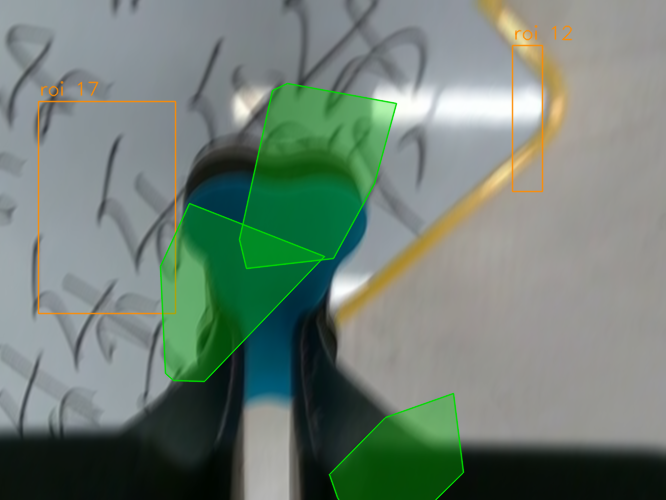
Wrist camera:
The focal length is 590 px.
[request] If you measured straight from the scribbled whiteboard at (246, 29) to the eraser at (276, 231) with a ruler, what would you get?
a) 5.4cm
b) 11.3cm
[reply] b
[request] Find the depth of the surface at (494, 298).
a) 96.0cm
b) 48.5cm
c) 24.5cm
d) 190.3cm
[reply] c
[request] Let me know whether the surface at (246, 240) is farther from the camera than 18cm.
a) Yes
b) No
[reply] b
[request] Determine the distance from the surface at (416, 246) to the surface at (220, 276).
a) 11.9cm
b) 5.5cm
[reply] a
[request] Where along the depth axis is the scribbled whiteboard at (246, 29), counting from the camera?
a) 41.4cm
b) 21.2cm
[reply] b
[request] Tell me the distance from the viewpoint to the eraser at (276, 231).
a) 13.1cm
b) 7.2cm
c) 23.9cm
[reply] a
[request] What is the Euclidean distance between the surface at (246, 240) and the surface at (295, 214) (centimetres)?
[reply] 1.3cm
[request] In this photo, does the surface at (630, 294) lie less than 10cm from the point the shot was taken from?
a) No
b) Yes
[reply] a
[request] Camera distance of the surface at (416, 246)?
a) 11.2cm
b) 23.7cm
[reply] b
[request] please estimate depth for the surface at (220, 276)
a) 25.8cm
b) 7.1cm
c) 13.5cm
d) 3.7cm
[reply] c
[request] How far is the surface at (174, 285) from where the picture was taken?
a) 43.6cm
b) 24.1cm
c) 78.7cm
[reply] b
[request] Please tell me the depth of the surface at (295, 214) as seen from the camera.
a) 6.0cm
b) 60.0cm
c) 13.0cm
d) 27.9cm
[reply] c
